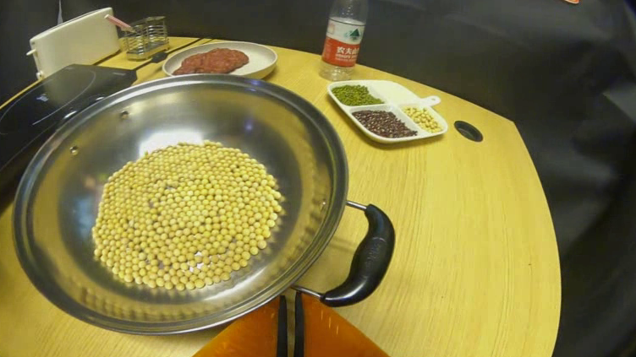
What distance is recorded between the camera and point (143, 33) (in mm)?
427

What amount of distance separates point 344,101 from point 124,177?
0.310 m

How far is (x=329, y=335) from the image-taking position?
9.7 cm

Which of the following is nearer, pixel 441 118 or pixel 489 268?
pixel 489 268

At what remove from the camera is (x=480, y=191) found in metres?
0.305

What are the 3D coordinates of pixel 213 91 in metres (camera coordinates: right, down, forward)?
(-0.103, -0.101, 0.246)

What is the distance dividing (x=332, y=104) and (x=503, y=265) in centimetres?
34.0

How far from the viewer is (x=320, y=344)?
8.9 centimetres

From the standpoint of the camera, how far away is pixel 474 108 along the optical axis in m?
0.478

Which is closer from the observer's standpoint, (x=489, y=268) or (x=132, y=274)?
(x=132, y=274)

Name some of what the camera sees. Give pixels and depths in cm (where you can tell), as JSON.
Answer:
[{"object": "pot", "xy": [183, 198], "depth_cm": 20.8}, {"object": "cooktop", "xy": [22, 121]}]

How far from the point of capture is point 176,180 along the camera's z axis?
219mm

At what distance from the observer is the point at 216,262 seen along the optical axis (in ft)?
0.579

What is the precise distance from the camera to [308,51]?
1.804ft

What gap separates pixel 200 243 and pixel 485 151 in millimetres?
415

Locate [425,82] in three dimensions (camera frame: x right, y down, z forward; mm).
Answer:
(232, -230, 509)

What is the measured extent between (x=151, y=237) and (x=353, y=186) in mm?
201

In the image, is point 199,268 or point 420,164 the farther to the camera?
point 420,164
